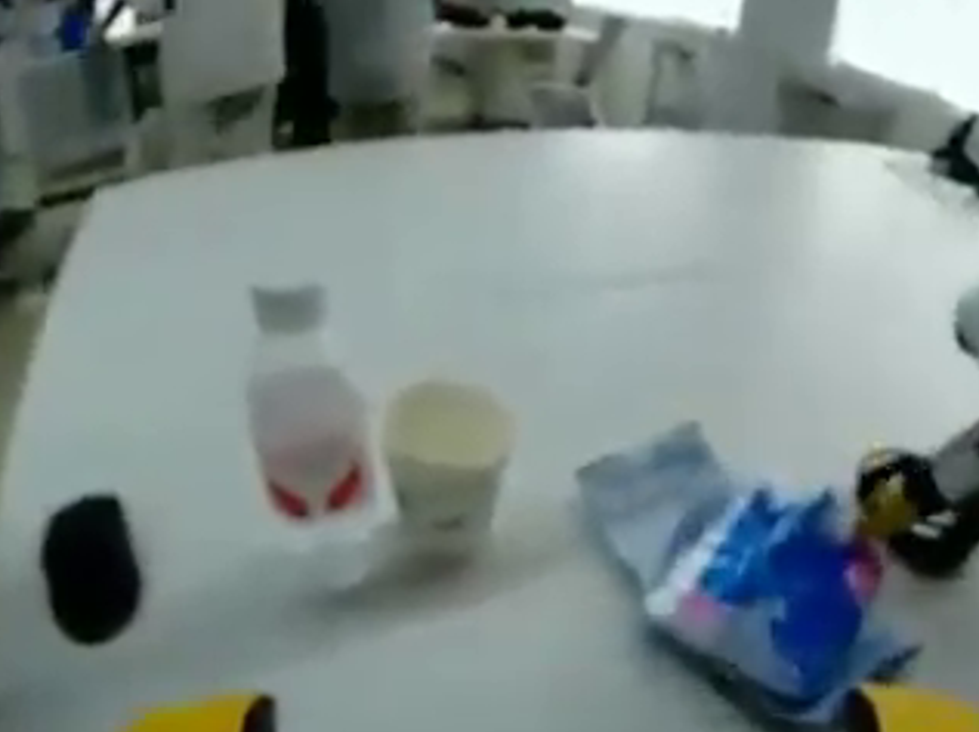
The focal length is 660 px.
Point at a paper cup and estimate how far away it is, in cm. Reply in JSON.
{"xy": [449, 433], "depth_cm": 33.4}
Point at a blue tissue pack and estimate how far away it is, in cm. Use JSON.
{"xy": [748, 572], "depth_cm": 33.8}
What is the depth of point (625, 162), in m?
1.06
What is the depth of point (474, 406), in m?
0.35
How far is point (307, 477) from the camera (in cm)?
28.0
